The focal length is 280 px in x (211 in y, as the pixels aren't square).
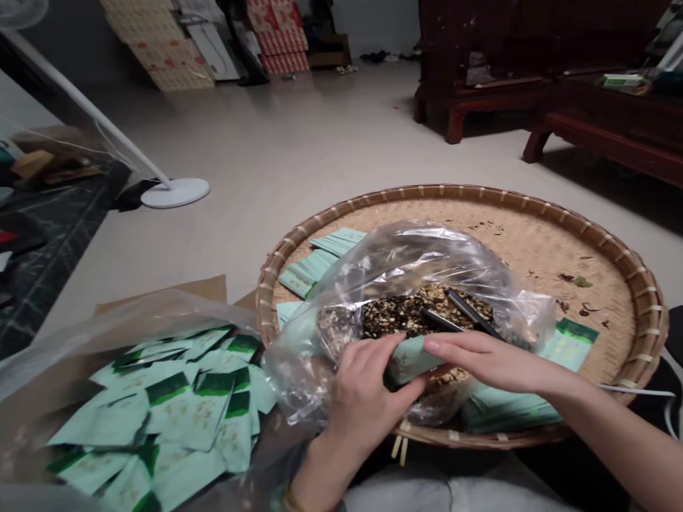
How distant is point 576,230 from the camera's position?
1.660 feet

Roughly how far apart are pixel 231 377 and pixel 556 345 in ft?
1.677

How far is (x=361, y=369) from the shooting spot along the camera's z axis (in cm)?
28.3

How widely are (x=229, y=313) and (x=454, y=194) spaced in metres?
0.623

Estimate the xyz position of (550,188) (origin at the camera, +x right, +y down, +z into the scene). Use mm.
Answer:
(1091, -469, 1265)

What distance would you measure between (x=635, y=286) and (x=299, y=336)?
1.835 ft

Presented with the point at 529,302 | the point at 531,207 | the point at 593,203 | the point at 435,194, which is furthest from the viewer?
the point at 593,203

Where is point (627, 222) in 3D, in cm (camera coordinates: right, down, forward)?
(130.7, -20.4, 104.9)

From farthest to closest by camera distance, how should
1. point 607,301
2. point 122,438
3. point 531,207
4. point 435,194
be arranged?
point 435,194 > point 531,207 > point 122,438 > point 607,301

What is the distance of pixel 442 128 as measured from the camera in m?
1.851

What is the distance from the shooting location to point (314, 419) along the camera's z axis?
318 millimetres

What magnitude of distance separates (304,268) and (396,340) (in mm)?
321

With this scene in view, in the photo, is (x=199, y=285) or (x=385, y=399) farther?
(x=199, y=285)

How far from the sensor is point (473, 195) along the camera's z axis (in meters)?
0.655

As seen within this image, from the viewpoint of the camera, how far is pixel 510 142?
5.474 feet

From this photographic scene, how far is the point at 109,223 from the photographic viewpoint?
168.9 cm

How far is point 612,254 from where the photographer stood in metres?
0.447

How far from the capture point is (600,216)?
109.8 centimetres

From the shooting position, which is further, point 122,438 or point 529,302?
point 122,438

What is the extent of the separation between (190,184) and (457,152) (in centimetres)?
165.3

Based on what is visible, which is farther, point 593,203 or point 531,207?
point 593,203

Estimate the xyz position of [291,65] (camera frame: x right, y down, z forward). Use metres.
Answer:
(-0.679, -3.592, 4.034)

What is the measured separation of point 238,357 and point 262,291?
0.502ft
